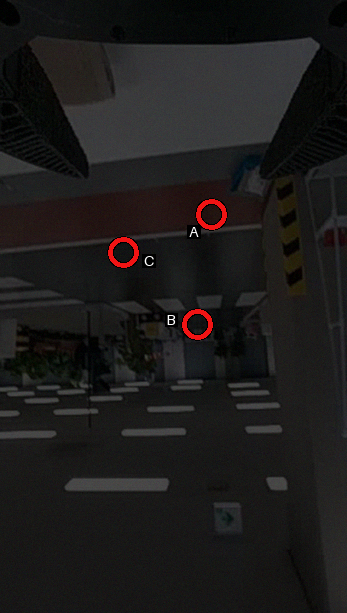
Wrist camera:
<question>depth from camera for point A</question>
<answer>The camera depth at point A is 2.62 m.</answer>
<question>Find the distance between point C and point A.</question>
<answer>The real-world distance between point C and point A is approximately 1.25 m.</answer>
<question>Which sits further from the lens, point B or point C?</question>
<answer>Between point C and point B, the object deeper in the scene is point B.</answer>
